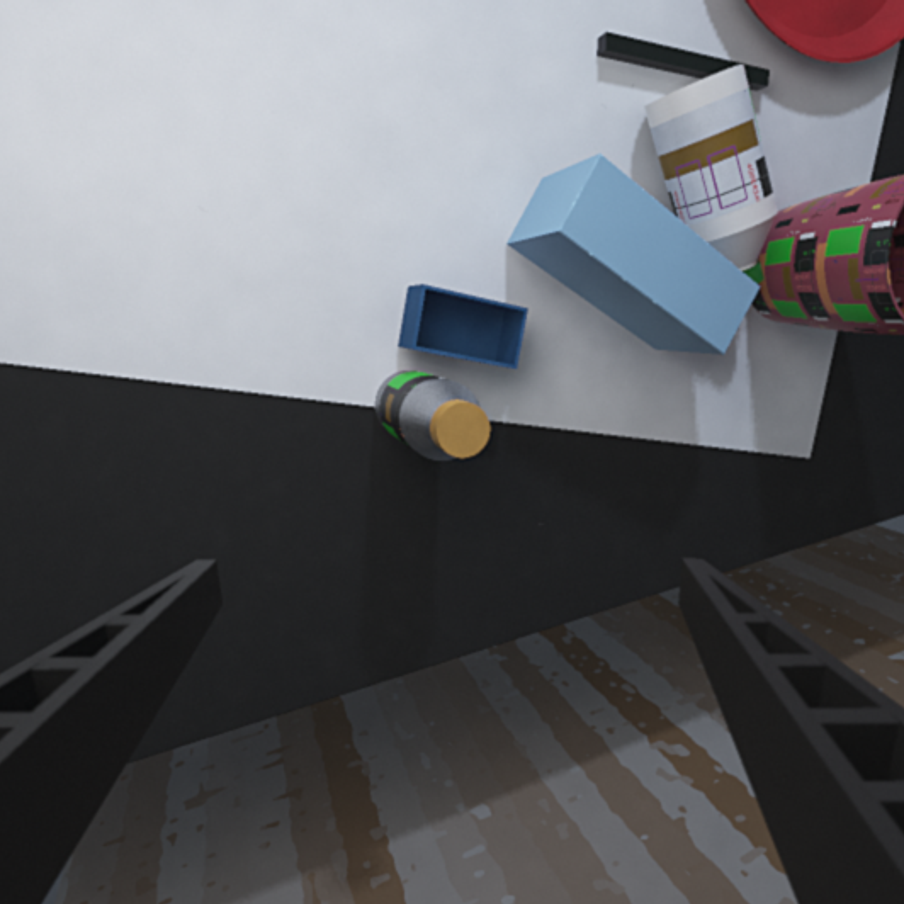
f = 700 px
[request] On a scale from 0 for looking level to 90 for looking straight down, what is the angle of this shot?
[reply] 70°
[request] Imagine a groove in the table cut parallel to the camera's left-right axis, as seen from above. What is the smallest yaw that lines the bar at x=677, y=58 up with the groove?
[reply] 2°
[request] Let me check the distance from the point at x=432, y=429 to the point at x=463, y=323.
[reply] 13.3 centimetres
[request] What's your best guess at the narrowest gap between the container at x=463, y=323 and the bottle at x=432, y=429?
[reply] 1.4 centimetres
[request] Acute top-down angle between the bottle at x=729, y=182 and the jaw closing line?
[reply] 67°
